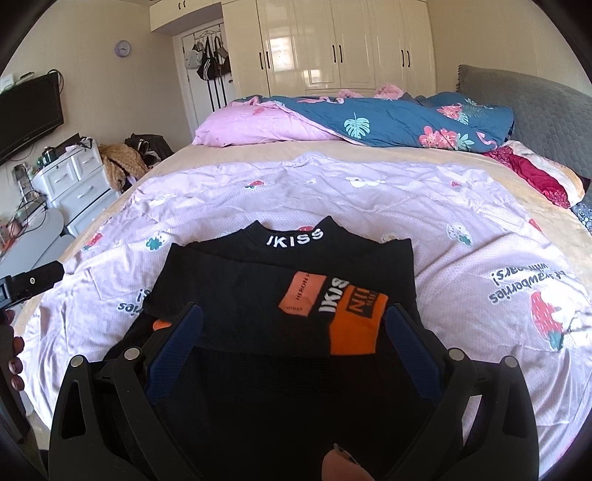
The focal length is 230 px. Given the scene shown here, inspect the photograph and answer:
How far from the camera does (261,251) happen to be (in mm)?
362

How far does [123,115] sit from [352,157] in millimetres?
2376

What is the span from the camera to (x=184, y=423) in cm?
15.1

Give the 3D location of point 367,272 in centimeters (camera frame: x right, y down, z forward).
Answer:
(9.8, 4.0, 29.3)

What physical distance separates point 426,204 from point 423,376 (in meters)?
0.445

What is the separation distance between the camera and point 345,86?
2.045 meters

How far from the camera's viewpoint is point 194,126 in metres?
2.902

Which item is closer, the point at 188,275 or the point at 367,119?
the point at 188,275

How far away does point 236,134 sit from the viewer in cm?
105.2

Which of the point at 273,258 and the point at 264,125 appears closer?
the point at 273,258

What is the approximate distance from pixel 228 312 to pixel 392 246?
0.245 metres

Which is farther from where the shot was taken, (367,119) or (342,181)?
(367,119)

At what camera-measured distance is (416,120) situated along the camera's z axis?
0.744 m

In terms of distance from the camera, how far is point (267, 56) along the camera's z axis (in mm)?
1837

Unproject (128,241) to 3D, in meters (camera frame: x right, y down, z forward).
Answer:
(-0.389, -0.004, 0.430)

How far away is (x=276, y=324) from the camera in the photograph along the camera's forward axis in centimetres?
24.7

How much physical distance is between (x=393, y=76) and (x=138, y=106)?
2.903 metres

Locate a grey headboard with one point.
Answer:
[548,115]
